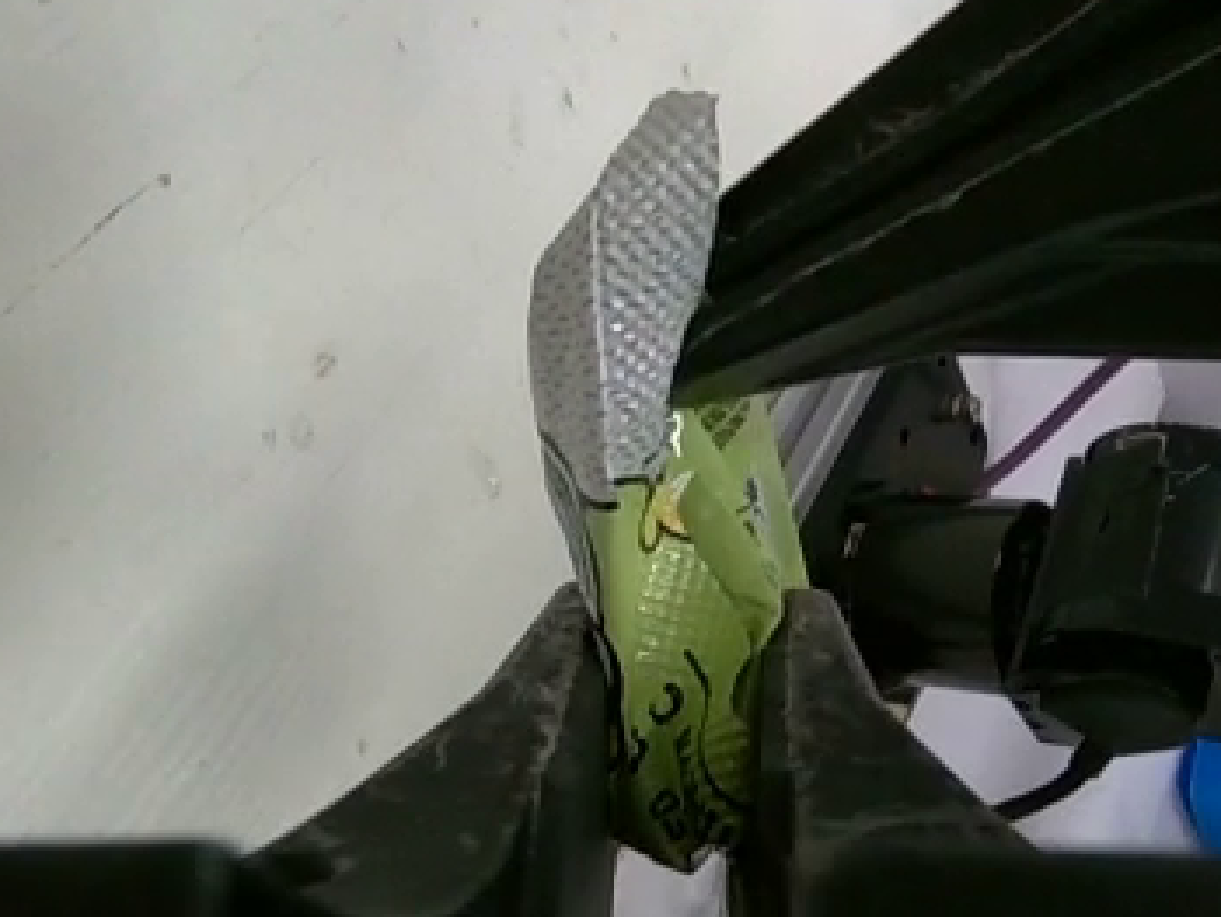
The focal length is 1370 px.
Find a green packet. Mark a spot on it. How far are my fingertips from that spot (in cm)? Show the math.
Where the fingertips would meet: pixel (702, 617), depth ≈ 14.9 cm
Green packet: pixel (688, 563), depth ≈ 12.6 cm
Forward = object depth − fingertip depth = 12.6 − 14.9 = -2.3 cm
Right of the fingertips ≈ 0.0 cm
Down from the fingertips ≈ -0.8 cm
Straight-line distance = √(forward² + right² + down²) = √((-2.3)² + 0.0² + (-0.8)²) = 2.4 cm
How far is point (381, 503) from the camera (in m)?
0.292
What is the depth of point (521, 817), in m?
0.086
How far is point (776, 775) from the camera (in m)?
0.097
